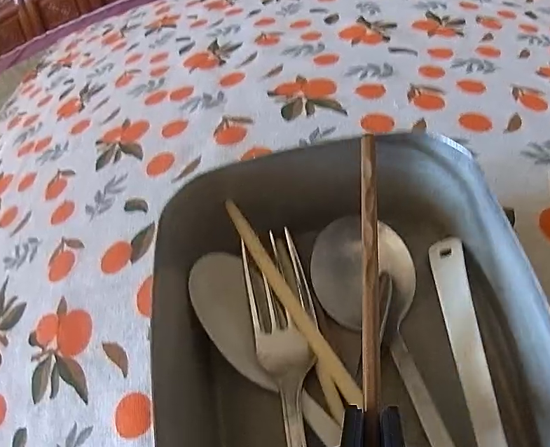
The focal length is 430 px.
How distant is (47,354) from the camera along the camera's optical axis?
204 mm

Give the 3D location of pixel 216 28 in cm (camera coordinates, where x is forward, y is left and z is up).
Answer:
(42.6, 7.0, 20.8)

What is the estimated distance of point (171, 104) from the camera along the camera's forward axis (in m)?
0.332

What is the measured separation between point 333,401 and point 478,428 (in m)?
0.054

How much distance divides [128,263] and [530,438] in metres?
0.212

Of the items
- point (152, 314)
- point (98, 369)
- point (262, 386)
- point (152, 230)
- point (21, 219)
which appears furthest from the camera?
point (21, 219)

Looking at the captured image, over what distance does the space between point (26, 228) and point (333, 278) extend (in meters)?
0.235

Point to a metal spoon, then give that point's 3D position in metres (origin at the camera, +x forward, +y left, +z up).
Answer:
(339, 271), at (0.178, -0.027, -0.020)

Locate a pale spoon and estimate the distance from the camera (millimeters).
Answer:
(219, 305), 171 millimeters

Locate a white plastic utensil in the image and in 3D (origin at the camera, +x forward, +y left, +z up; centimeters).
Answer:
[464, 341], at (14.2, -6.9, -4.2)

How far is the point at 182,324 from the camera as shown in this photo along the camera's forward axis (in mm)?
156

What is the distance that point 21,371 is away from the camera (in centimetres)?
20.3

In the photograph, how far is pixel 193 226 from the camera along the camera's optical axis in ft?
0.582

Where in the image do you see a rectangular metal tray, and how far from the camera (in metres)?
(521, 284), 0.121 metres

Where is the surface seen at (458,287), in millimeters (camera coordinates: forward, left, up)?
(155, -71, -24)

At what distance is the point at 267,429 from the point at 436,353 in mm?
74

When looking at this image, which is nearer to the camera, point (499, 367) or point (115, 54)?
point (499, 367)

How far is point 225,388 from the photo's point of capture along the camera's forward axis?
167 mm

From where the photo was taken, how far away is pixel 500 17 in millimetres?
358

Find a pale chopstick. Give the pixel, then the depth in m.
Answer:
(289, 298), 0.157 m

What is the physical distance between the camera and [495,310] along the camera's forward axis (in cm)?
15.1

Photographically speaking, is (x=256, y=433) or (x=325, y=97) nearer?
(x=256, y=433)

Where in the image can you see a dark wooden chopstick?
(369, 256)
